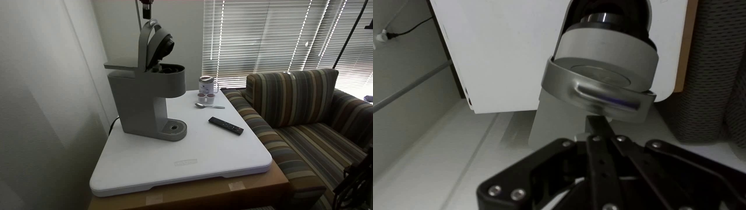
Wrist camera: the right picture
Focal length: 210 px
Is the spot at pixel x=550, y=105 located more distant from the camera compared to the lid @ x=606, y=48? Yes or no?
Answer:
Yes
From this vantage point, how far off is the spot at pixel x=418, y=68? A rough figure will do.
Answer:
104 cm
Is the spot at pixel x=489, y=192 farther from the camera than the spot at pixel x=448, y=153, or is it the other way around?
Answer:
The spot at pixel x=448, y=153
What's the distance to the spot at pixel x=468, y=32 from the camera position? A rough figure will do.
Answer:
60 cm
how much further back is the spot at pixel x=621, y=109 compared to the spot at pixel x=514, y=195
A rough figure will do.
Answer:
8 cm
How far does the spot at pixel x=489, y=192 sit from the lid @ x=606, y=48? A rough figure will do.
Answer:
13 cm
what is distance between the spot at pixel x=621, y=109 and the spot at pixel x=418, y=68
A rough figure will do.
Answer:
115 cm
